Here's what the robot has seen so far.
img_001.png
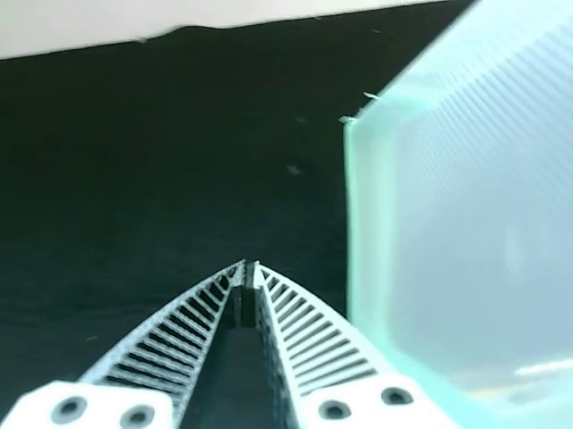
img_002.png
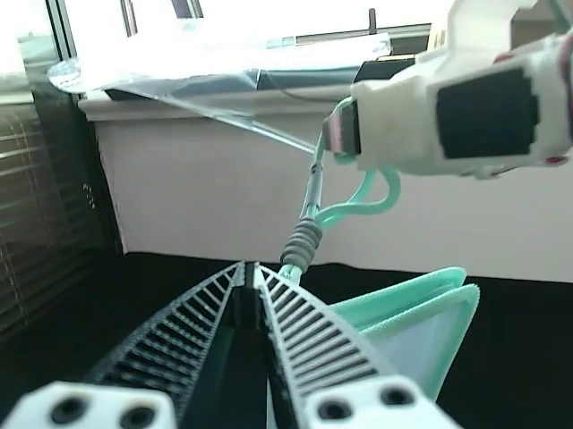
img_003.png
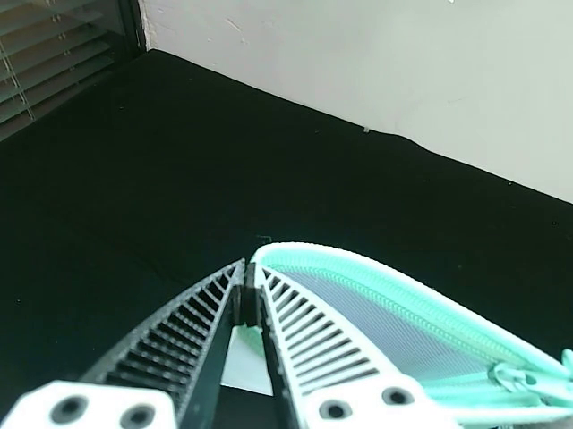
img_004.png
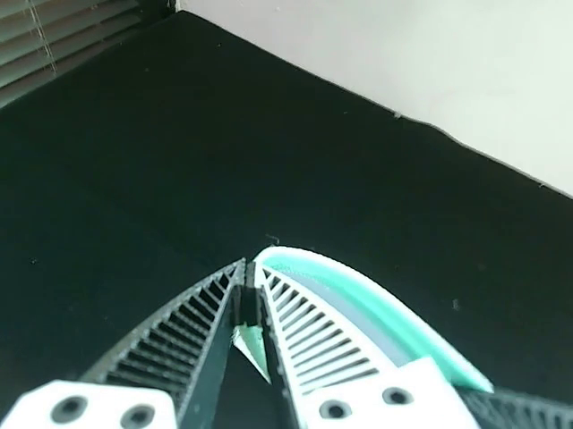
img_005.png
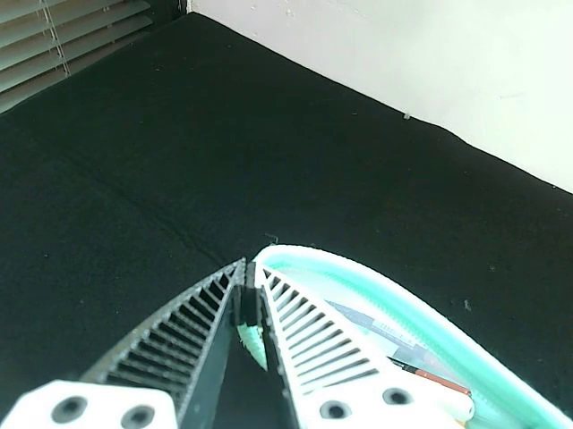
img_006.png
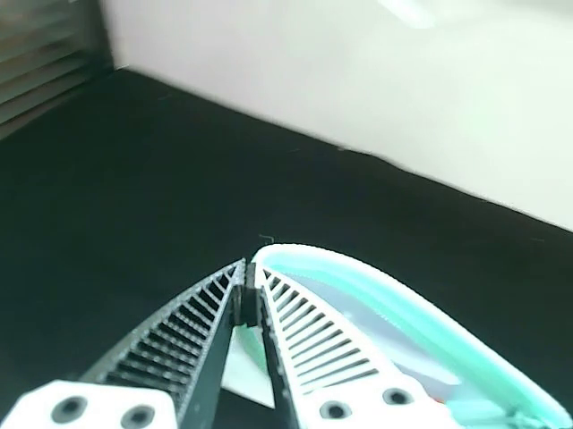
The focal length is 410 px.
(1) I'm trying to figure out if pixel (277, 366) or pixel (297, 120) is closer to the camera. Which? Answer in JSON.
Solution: {"answer": "pixel (277, 366)"}
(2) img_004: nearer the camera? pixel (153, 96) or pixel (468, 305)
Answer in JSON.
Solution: {"answer": "pixel (468, 305)"}
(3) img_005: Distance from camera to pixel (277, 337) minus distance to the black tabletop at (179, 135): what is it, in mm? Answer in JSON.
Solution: {"answer_mm": -381}
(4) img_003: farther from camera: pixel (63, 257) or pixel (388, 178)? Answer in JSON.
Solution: {"answer": "pixel (388, 178)"}
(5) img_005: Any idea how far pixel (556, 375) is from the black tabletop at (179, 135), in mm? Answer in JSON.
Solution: {"answer_mm": 454}
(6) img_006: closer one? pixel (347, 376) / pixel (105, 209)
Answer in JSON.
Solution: {"answer": "pixel (347, 376)"}
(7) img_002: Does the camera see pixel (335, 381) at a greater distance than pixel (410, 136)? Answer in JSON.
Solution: {"answer": false}
